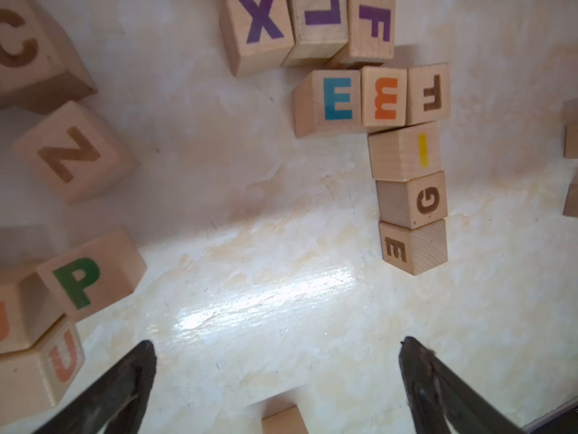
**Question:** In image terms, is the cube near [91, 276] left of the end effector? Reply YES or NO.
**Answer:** YES

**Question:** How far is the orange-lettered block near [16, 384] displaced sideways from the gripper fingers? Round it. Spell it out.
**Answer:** Left twelve centimetres

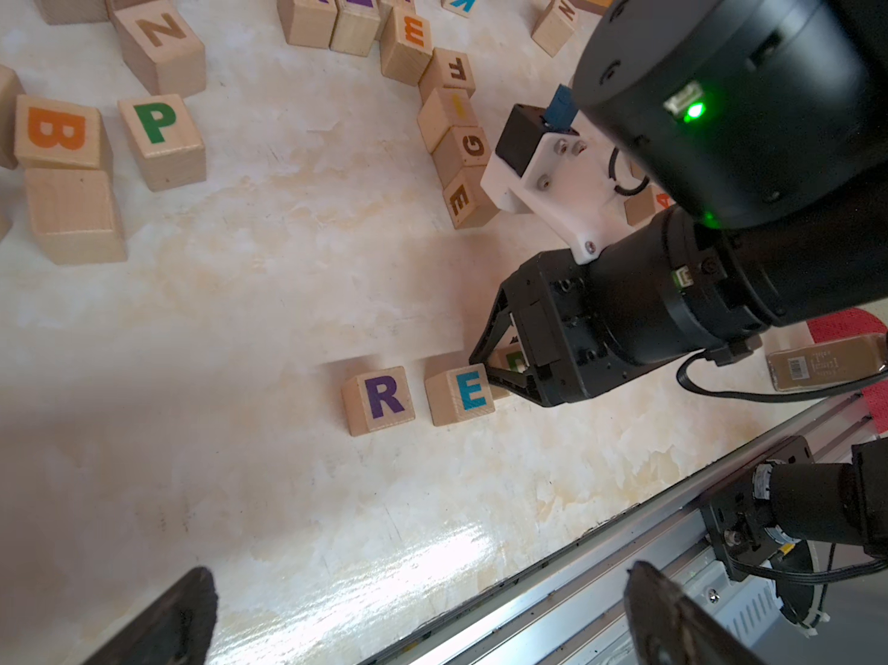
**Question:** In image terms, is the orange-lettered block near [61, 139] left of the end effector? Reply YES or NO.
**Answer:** YES

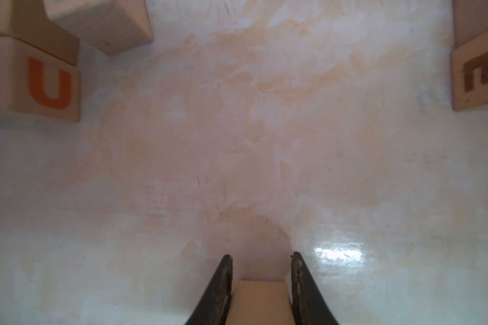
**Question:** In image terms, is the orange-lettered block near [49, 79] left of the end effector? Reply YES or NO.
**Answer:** YES

